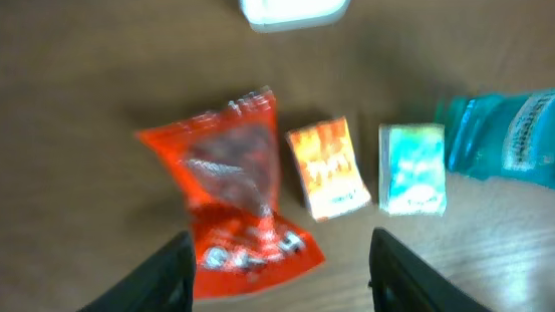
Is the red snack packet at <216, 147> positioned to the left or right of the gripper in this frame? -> Left.
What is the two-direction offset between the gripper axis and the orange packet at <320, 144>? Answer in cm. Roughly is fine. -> 3 cm to the right and 5 cm down.
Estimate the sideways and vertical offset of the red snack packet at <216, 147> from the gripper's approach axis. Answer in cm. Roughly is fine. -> 5 cm to the left and 5 cm down.
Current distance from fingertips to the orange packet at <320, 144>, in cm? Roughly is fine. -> ~17 cm.
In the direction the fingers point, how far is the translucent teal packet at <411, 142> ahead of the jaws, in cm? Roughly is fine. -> ~17 cm.
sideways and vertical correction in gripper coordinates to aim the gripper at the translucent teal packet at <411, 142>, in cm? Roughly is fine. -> 11 cm to the right and 6 cm down.
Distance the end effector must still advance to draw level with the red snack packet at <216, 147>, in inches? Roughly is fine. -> ~6 in.
